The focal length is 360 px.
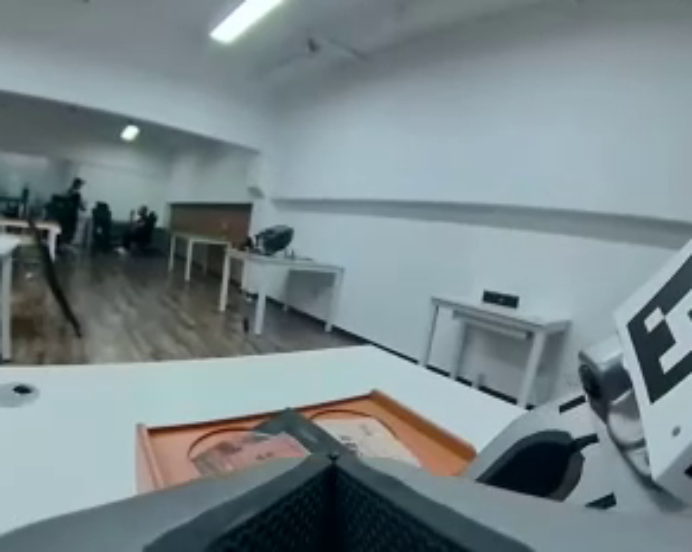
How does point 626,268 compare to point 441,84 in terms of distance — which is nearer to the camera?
point 626,268

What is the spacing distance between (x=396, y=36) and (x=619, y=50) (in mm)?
1976

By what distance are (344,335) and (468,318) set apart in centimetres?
166.2

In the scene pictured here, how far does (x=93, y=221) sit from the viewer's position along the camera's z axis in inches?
188.92

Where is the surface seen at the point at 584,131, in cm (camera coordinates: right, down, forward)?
(157.3, -95.3, 205.0)

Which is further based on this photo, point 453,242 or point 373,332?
point 373,332

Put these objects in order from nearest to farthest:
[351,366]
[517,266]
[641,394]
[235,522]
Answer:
[235,522]
[641,394]
[351,366]
[517,266]

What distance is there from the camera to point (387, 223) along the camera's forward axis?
130.94 inches

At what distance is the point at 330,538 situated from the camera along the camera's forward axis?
9.5 cm

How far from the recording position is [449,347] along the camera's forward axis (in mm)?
2811

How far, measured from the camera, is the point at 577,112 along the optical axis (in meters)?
2.07

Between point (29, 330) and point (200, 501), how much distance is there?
3.06 m

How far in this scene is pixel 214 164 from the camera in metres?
5.42

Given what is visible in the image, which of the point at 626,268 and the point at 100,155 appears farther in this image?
the point at 100,155

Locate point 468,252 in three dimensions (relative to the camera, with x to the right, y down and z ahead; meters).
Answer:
(0.956, -0.187, 2.741)

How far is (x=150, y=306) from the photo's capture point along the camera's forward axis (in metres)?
3.37

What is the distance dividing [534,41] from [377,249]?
2191mm

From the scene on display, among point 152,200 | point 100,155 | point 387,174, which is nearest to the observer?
point 387,174

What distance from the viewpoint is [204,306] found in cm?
383.3

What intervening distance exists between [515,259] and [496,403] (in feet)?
7.00

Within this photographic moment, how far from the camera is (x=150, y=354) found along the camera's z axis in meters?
2.29

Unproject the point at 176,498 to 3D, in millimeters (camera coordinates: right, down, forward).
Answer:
(-39, 52, 70)

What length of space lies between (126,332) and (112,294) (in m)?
1.26
